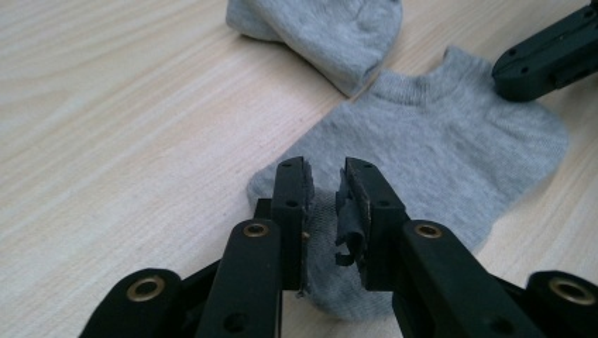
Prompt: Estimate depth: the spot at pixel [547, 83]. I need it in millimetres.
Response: Around 136 millimetres.

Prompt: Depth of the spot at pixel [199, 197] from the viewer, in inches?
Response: Somewhere near 4.8 inches.

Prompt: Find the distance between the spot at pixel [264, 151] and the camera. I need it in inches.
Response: Approximately 5.3 inches.

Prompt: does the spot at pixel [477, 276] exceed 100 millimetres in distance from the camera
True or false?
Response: False.

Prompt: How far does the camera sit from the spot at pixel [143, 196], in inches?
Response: The camera is 4.8 inches from the spot at pixel [143, 196].

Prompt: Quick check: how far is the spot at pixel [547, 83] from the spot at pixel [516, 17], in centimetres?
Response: They're about 8.5 centimetres apart.

